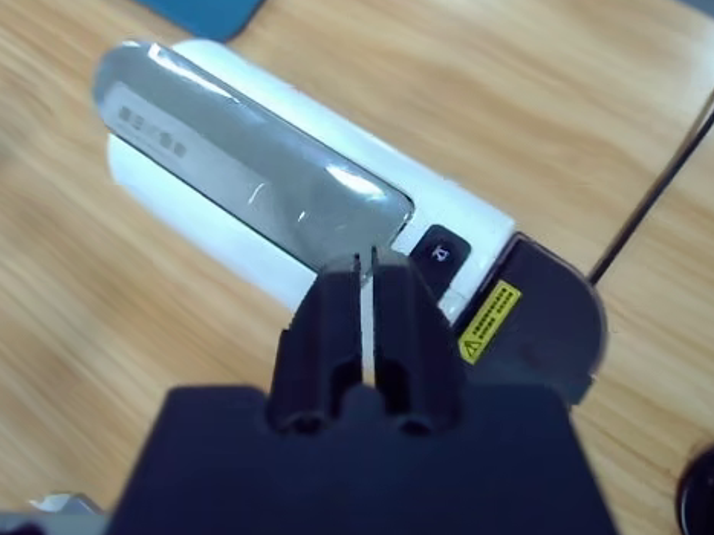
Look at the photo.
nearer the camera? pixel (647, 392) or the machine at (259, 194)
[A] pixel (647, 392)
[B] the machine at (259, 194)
B
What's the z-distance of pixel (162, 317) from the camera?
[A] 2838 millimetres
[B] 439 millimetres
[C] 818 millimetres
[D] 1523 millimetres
B
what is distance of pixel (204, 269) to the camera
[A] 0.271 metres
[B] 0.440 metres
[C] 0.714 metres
B
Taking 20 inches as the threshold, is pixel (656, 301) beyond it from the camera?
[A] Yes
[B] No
B
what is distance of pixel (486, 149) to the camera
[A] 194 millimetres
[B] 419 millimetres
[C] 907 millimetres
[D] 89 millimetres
B
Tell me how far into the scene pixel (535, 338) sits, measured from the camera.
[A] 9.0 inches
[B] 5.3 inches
A
